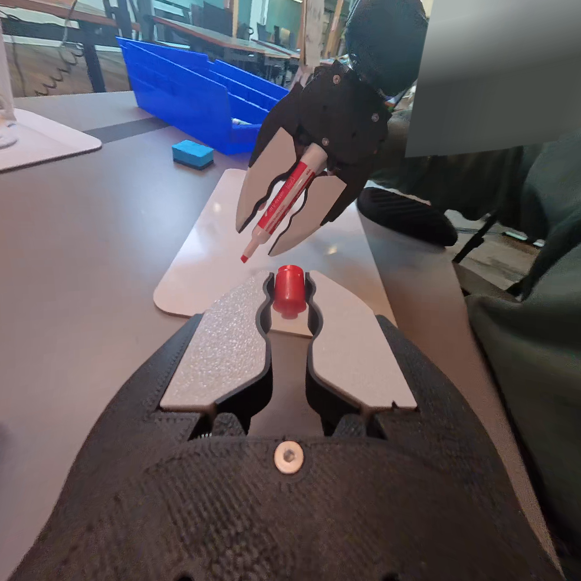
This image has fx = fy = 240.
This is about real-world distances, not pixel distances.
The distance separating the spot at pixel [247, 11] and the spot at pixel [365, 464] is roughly 6717 millimeters.
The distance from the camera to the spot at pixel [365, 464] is 49 millimeters.
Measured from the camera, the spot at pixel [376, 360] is 76 millimeters away.
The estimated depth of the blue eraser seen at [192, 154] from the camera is 374 millimeters.
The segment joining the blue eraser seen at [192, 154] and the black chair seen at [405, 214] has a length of 356 millimeters.
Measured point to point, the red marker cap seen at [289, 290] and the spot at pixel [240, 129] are 421 millimeters apart.
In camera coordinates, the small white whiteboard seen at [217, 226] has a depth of 294 millimeters.
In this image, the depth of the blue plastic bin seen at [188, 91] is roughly 421 millimeters.
